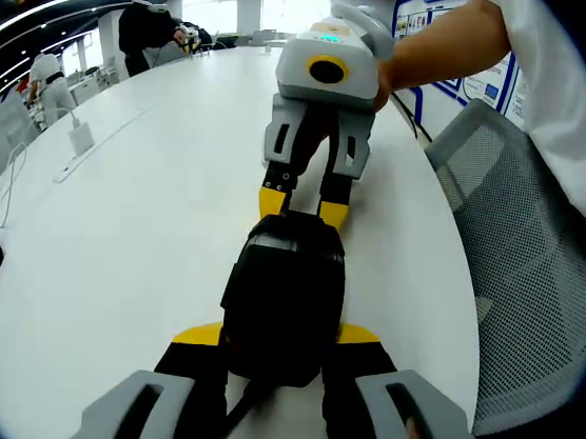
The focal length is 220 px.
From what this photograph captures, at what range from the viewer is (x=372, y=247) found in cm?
19.3

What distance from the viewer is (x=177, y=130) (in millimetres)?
311

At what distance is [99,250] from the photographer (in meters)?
0.154

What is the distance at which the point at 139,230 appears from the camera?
0.582 ft

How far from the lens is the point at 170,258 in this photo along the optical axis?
0.164 meters

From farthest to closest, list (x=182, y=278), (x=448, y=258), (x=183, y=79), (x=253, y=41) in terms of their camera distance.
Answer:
(x=253, y=41) → (x=183, y=79) → (x=448, y=258) → (x=182, y=278)

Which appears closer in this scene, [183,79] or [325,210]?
[325,210]

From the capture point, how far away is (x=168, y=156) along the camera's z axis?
10.19 inches

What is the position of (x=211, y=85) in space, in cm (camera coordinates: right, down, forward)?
(-21.9, -36.8, 50.0)

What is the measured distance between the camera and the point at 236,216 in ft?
0.663

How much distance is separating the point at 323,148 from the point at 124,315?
29.9cm

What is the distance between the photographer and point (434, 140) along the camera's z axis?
13.09 inches

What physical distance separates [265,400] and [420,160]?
1.241 ft

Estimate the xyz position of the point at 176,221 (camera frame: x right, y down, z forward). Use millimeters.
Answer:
(-110, 2, 190)

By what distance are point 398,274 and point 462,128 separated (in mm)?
299

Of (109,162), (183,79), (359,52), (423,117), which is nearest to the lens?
(359,52)

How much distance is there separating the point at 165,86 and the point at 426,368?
831mm

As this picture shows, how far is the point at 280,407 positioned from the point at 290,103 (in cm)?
22.3

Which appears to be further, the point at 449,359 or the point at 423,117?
the point at 423,117

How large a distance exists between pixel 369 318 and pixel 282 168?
0.133 metres

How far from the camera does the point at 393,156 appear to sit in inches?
12.33

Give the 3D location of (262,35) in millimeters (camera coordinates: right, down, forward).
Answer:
(-497, -3352, 2987)

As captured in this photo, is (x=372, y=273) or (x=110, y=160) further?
(x=110, y=160)
